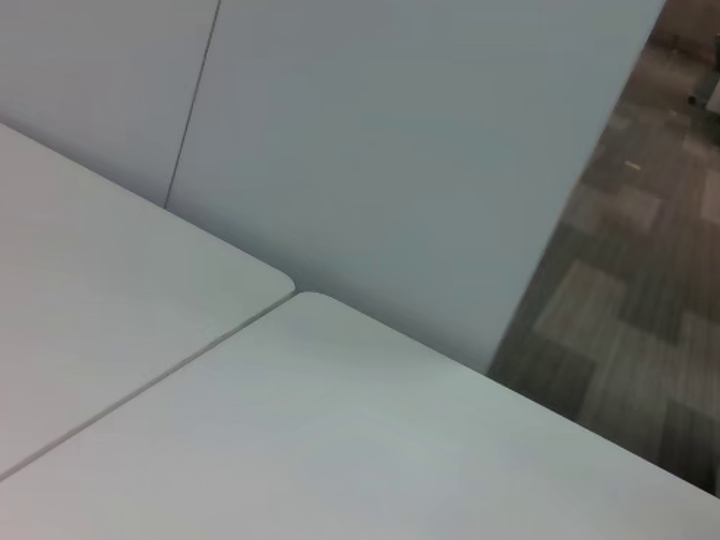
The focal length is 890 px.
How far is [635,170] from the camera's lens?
475.4 centimetres

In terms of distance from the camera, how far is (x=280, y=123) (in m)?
0.880

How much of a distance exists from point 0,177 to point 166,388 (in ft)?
1.140

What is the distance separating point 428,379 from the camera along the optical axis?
2.629 feet

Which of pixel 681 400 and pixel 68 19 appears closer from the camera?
pixel 68 19

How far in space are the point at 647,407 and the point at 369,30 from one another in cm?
183.4

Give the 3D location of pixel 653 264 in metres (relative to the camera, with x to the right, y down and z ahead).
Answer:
(1.127, -0.022, 3.460)

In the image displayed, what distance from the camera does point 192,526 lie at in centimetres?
54.4

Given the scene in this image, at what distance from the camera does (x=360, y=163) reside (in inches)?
33.94

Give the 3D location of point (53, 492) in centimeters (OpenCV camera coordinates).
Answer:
(-18.2, 13.2, 53.1)

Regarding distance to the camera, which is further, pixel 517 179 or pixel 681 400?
pixel 681 400

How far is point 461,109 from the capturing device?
81.1cm

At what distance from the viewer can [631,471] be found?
774 mm

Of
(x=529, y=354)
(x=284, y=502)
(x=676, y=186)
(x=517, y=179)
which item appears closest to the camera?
(x=284, y=502)

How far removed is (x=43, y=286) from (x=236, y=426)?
211 millimetres

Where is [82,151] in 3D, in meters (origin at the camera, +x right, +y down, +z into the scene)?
(-0.302, -0.129, 0.975)

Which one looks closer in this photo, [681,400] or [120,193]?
[120,193]

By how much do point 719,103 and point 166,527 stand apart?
6535 millimetres

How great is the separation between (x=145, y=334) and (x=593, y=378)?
1.914 meters

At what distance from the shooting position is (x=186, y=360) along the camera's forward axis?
0.702 metres

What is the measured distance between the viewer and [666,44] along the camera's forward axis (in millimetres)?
6745

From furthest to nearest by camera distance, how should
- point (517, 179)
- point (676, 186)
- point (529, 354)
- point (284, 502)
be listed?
point (676, 186) → point (529, 354) → point (517, 179) → point (284, 502)

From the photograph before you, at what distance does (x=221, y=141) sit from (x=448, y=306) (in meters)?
0.285
